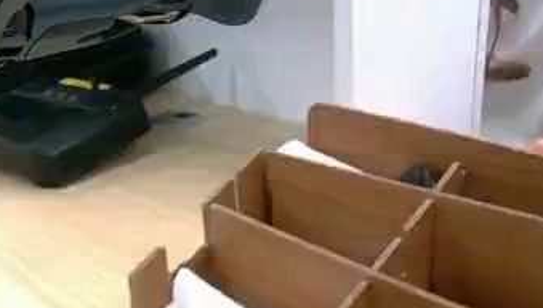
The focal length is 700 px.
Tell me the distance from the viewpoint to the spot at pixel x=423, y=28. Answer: 557 mm
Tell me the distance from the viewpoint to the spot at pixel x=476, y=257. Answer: 296 mm
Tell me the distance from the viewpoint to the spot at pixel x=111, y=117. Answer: 694 mm
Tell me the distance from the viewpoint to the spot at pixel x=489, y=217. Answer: 286 mm
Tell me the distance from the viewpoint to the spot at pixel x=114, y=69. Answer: 865 mm
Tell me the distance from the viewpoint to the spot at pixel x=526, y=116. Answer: 946 mm
